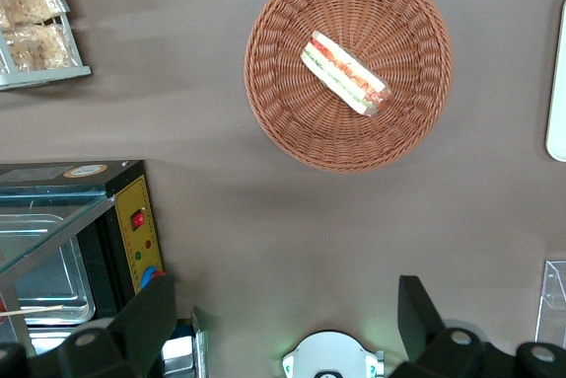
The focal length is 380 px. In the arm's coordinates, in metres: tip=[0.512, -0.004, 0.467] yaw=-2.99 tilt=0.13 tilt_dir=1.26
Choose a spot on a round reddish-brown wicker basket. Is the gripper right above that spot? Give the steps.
Round reddish-brown wicker basket: pixel (275, 113)
Where the gripper would land: (324, 112)
Offset right in the image ≈ -0.076 m
Offset up in the image ≈ 0.001 m
Image right, in the arm's axes = (cos(yaw), sin(yaw)) = (cos(-2.99), sin(-2.99)) = (-0.989, -0.151)
Image up, in the arm's axes = (-sin(yaw), cos(yaw)) = (0.151, -0.989)
Move = offset right × image right + offset up × image up = -0.076 × (-0.989, -0.151) + 0.001 × (0.151, -0.989) = (0.075, 0.010) m
Target = tip + move = (0.512, -0.004) + (0.075, 0.010) = (0.587, 0.006) m
Distance to move = √(0.075² + 0.010²) = 0.076 m
Lined up (within 0.02 m)? 0.076 ≥ 0.02, so no
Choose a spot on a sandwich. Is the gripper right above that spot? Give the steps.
Sandwich: pixel (345, 74)
Where the gripper would land: (324, 112)
Offset right in the image ≈ 0.030 m
Offset up in the image ≈ 0.063 m
Image right, in the arm's axes = (cos(yaw), sin(yaw)) = (cos(-2.99), sin(-2.99)) = (-0.989, -0.151)
Image up, in the arm's axes = (-sin(yaw), cos(yaw)) = (0.151, -0.989)
Move = offset right × image right + offset up × image up = 0.030 × (-0.989, -0.151) + 0.063 × (0.151, -0.989) = (-0.020, -0.067) m
Target = tip + move = (0.512, -0.004) + (-0.020, -0.067) = (0.492, -0.071) m
Distance to move = √((-0.020)² + (-0.067)²) = 0.070 m
Lined up (within 0.02 m)? 0.070 ≥ 0.02, so no
